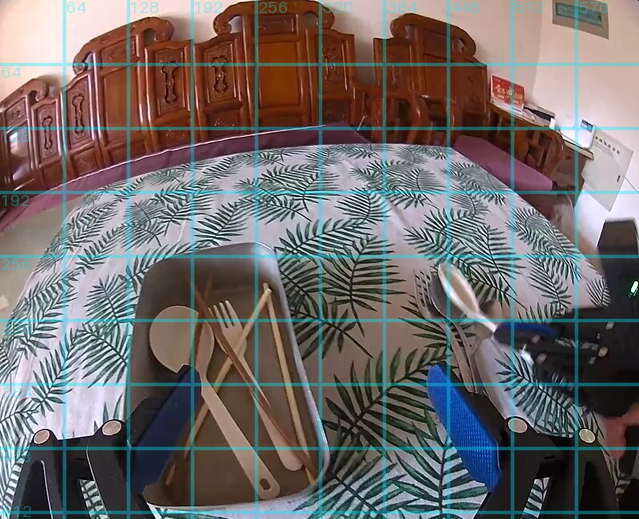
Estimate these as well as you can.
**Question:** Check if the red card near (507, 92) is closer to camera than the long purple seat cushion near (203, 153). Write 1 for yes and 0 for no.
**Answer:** 0

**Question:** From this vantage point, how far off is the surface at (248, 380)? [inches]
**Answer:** 7.8

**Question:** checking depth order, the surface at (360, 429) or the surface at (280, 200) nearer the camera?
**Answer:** surface at (360, 429)

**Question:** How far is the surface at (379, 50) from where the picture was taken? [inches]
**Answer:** 41.5

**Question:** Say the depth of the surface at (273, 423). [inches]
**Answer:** 6.8

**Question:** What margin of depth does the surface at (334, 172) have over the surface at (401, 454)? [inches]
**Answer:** 13.5

